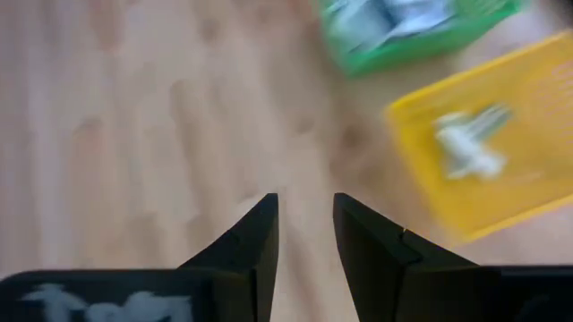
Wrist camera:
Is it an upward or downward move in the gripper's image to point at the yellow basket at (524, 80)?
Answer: up
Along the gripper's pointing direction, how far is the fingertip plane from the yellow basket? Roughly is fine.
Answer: approximately 17 centimeters
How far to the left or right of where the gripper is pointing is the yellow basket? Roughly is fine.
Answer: right: 20 centimeters
